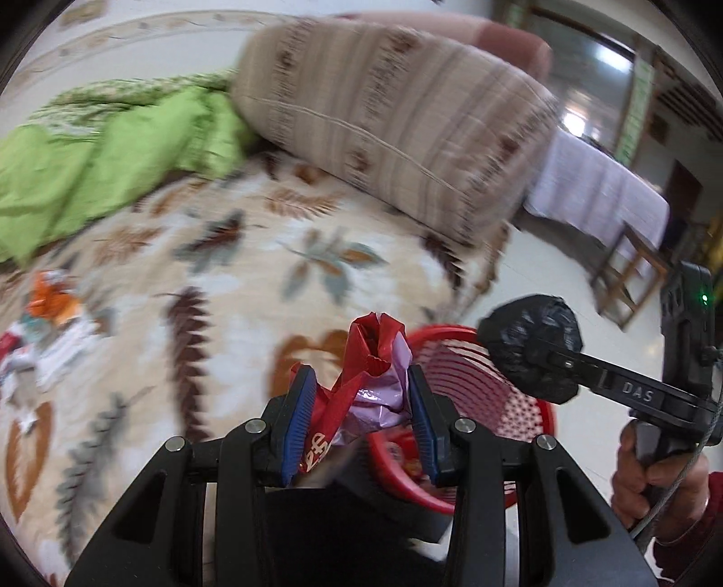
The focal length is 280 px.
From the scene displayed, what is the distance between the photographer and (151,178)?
0.473 m

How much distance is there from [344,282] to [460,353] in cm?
16.8

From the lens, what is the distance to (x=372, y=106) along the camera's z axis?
1.344 feet

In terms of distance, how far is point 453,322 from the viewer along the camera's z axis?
0.462m

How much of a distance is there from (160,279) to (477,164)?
0.474m

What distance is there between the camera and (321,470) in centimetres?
20.5

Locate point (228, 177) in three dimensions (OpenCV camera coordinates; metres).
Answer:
(-0.307, -0.287, 0.549)

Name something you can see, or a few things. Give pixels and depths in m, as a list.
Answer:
- crumpled red-and-purple wrapper (368, 384): 0.099 m
- bed (217, 289): 0.305 m

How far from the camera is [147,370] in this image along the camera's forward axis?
0.211 m

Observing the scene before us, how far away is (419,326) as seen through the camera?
1.085 ft

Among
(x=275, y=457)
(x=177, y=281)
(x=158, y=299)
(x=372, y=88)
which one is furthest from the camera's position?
(x=372, y=88)

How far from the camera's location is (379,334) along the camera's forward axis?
0.123 meters

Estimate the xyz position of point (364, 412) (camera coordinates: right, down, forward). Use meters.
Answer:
(0.001, 0.040, 0.095)

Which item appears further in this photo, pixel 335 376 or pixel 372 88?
pixel 372 88

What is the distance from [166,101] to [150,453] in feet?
2.637

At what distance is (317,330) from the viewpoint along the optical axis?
28.5 centimetres

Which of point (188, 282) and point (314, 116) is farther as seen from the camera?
point (314, 116)

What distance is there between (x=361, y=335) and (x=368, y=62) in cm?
50.6
